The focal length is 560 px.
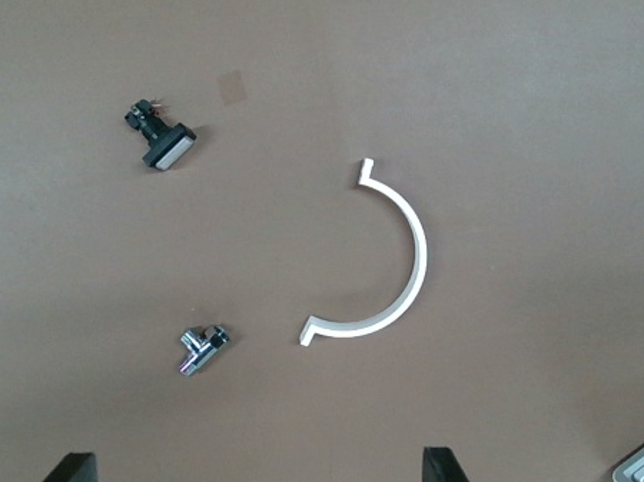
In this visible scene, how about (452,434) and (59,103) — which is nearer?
(59,103)

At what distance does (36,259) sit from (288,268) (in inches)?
10.07

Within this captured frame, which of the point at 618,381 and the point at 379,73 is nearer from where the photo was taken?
the point at 379,73

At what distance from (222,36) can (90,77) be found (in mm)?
134

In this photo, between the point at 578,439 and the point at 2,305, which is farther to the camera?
the point at 578,439

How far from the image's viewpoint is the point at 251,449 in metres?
0.579

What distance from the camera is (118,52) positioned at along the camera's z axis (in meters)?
0.528

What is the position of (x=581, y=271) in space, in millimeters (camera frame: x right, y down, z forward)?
(263, 31, 571)

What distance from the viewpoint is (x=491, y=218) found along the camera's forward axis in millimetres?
561

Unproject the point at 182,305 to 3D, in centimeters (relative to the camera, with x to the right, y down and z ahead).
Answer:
(-14.3, 6.6, 55.9)

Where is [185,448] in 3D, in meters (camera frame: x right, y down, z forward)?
(-0.145, 0.220, 0.576)

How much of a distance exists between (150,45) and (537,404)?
0.534 meters

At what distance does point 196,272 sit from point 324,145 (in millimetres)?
180

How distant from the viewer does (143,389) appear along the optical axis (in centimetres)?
56.7

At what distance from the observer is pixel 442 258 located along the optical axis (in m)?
0.564

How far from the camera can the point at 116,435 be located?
571mm

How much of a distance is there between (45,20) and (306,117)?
0.268m

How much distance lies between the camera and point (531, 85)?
1.796 ft

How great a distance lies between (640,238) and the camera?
1.868 feet

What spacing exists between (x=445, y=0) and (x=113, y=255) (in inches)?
16.05

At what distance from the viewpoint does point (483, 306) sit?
571 mm
